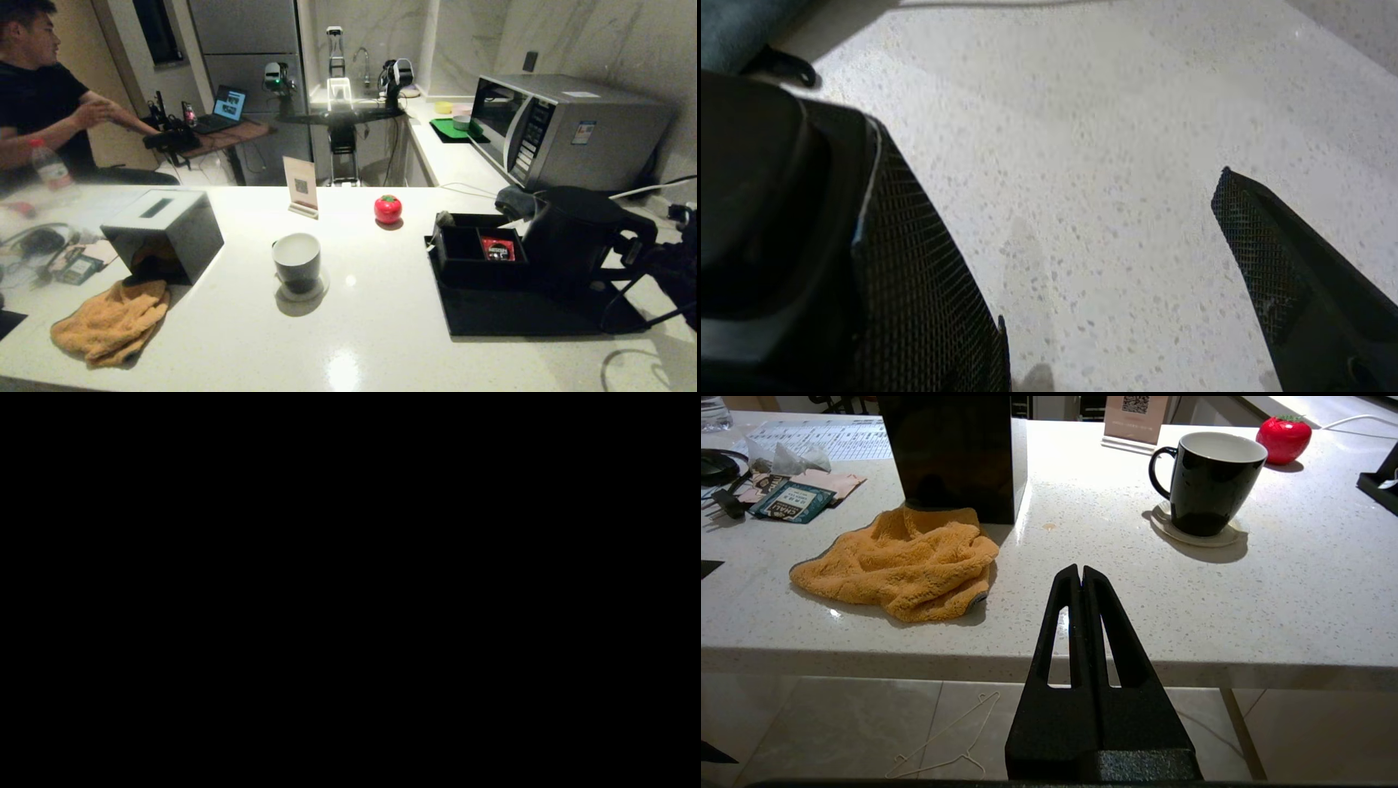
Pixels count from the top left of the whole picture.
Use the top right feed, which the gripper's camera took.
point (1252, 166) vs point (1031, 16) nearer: point (1252, 166)
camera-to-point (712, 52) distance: 9.9 inches
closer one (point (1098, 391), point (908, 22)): point (1098, 391)
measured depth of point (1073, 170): 11.2 inches
